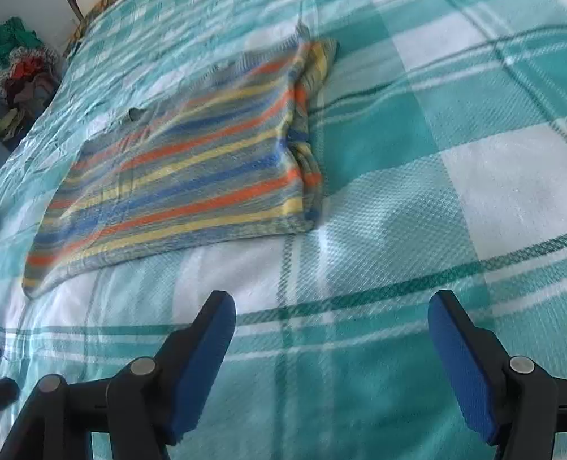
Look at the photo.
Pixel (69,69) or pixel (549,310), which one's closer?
Pixel (549,310).

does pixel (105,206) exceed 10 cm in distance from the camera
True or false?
True.

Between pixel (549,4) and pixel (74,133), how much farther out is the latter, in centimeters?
41.7 cm.

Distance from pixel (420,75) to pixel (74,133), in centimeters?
65.7 cm.

